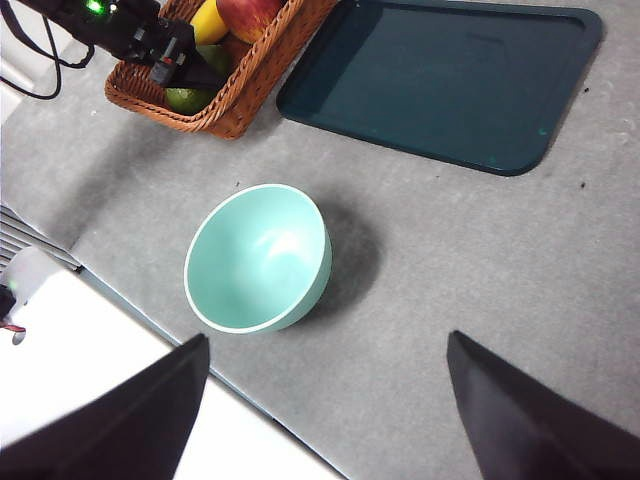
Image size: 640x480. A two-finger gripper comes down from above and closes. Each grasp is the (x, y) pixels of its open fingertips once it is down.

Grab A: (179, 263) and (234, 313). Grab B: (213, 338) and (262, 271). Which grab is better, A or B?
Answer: B

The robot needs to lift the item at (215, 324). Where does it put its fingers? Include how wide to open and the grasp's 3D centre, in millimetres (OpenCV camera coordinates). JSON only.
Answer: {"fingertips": [[281, 254], [357, 208]], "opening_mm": 70, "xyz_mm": [-7, -6, 353]}

